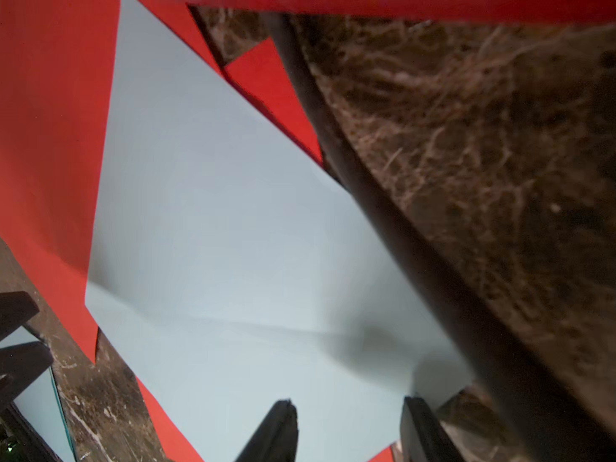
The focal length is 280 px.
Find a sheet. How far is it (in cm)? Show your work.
Pixel: (253, 301)
Opposite edges: (109, 113), (374, 456)
Size in the image = √((374 − 109)² + (456 − 113)²) = 433 px
Real size ≈ 19.2 cm
Depth = focal length × real size / size in the image = 280 × 19.2 / 433 = 12.4 cm
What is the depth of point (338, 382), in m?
0.11
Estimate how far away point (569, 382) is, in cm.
7.7
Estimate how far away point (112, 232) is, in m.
0.17
